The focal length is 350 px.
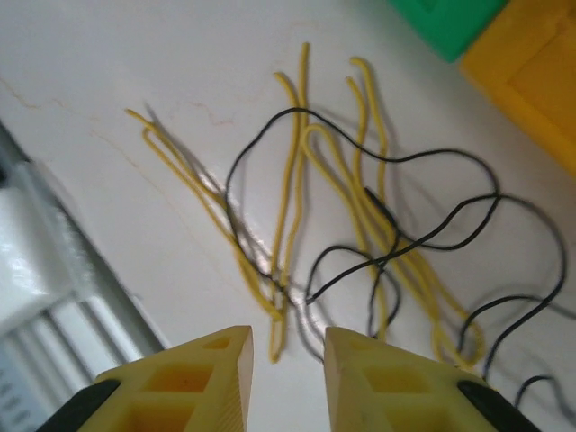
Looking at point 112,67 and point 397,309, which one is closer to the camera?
point 397,309

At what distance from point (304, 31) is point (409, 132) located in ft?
0.216

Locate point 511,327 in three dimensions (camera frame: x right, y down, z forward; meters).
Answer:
(0.092, 0.045, 0.142)

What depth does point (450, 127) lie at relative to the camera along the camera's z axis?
145mm

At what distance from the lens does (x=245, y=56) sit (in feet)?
0.553

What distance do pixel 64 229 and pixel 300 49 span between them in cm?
16.6

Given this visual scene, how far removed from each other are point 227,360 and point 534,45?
0.369ft

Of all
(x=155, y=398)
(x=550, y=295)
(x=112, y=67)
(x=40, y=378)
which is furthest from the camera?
(x=40, y=378)

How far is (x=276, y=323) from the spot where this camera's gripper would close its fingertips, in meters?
0.081

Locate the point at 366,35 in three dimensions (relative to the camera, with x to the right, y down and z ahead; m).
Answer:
(0.035, -0.078, 0.152)

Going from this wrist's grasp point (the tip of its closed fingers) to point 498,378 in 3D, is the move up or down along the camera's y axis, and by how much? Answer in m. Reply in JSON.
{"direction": "down", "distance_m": 0.034}

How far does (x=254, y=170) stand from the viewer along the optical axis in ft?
0.562

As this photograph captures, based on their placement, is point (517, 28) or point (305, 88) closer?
point (517, 28)

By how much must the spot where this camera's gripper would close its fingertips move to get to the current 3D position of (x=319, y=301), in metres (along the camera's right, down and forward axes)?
(0.014, 0.006, 0.072)

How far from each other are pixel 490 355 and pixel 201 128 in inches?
6.56

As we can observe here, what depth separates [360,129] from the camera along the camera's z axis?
6.03 inches

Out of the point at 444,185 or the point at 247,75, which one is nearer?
the point at 444,185

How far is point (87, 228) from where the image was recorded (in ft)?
0.673

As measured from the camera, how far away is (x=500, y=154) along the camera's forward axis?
0.140 metres

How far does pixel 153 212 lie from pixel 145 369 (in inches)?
5.32

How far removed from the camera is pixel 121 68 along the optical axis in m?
0.190

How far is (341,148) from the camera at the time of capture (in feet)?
0.518

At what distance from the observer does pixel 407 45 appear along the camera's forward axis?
147 millimetres

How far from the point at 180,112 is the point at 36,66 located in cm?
10.4

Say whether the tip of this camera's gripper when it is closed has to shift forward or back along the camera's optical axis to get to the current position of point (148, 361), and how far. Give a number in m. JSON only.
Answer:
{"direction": "back", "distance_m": 0.024}

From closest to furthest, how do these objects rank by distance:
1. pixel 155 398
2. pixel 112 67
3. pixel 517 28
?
pixel 155 398 < pixel 517 28 < pixel 112 67

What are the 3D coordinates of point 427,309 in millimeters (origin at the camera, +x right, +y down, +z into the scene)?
(60, 39, 149)
